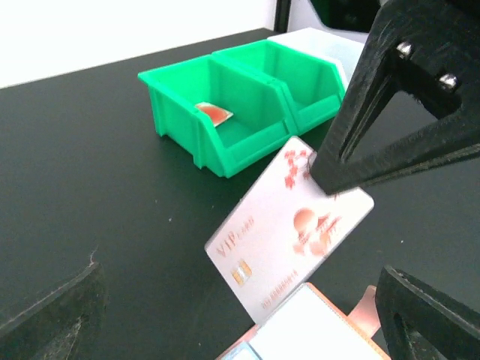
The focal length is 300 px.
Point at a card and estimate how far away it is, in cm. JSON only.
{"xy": [286, 226], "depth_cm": 14.5}
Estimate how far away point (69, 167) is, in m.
0.355
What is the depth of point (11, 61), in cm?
50.2
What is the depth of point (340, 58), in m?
0.523
